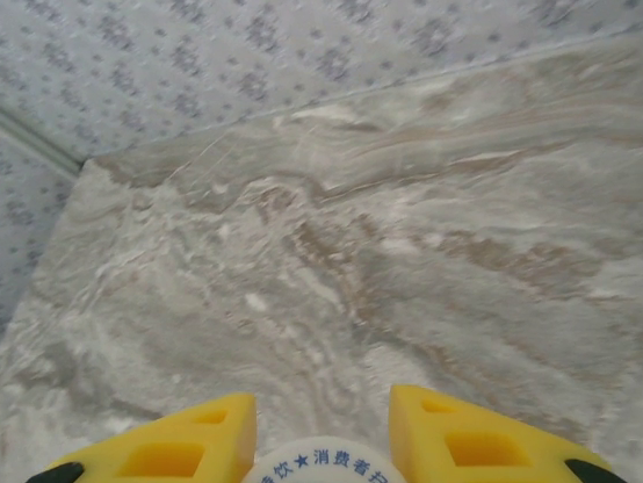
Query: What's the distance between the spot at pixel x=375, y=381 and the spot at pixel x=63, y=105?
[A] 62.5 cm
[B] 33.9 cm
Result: [A]
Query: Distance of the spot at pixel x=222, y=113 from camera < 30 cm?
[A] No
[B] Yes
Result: [A]
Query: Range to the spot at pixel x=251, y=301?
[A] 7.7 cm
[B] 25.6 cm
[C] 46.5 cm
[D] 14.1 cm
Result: [C]
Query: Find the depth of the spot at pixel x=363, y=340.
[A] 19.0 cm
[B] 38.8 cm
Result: [B]
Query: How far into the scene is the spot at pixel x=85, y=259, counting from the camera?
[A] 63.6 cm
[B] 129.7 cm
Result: [A]
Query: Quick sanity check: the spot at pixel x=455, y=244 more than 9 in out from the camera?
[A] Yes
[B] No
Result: [A]
